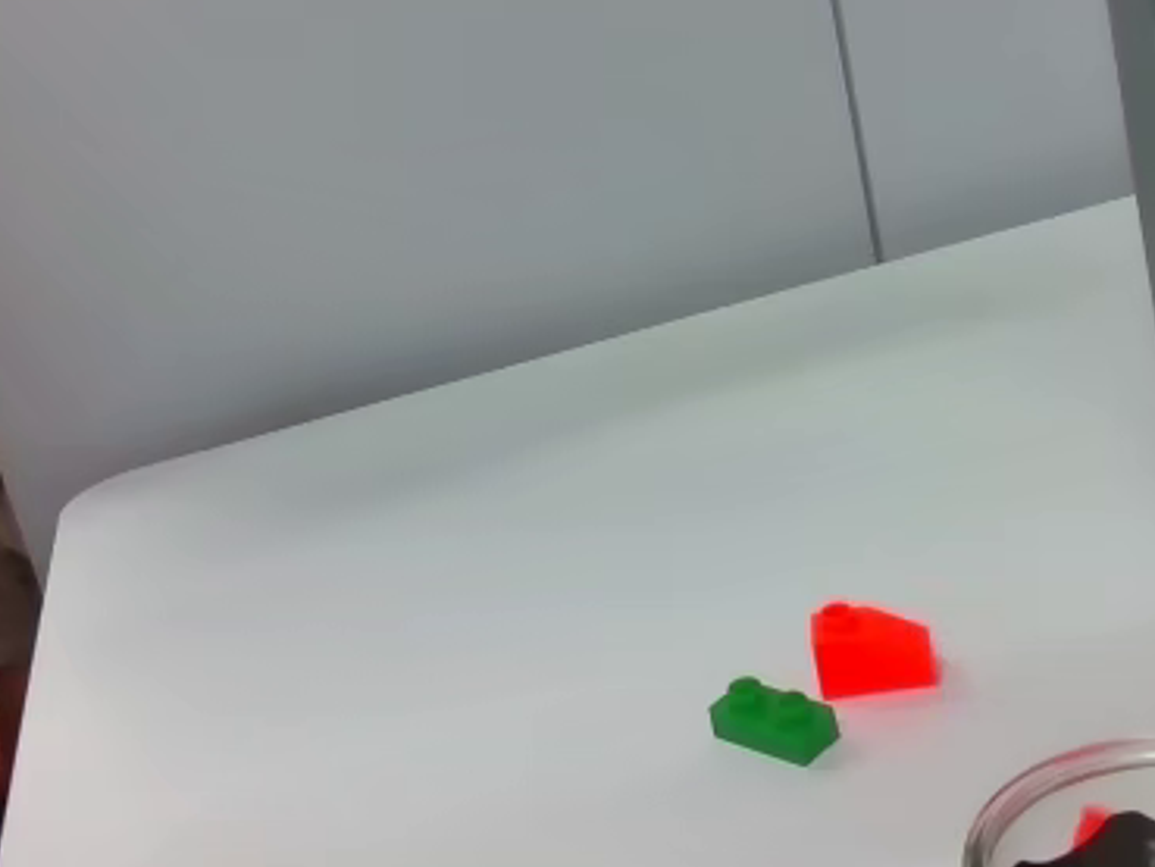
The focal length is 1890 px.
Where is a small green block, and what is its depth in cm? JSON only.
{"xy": [768, 721], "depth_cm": 50.8}
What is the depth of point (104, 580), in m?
0.699
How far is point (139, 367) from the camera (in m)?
0.809
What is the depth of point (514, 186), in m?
0.825
